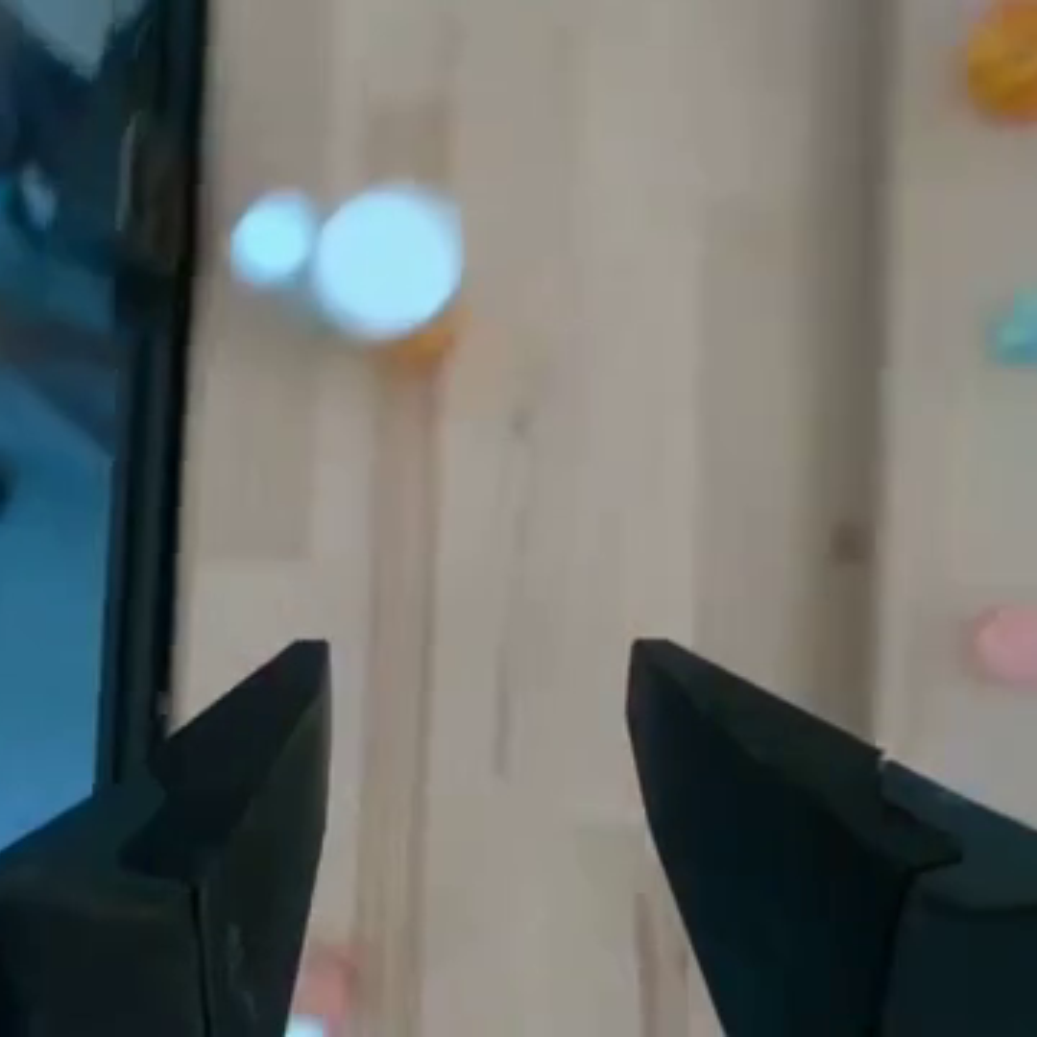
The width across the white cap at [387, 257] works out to 0.046 m.
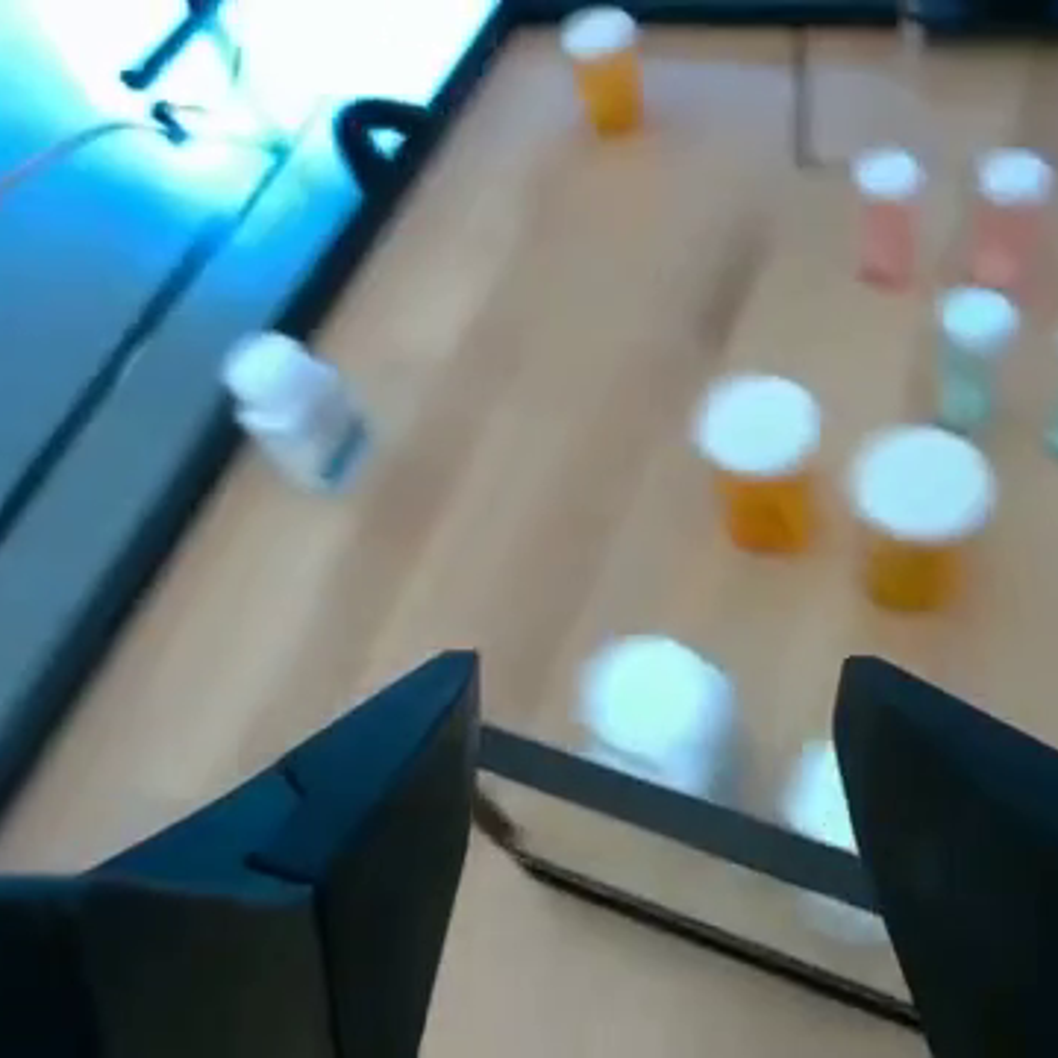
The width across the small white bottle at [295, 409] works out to 0.056 m.
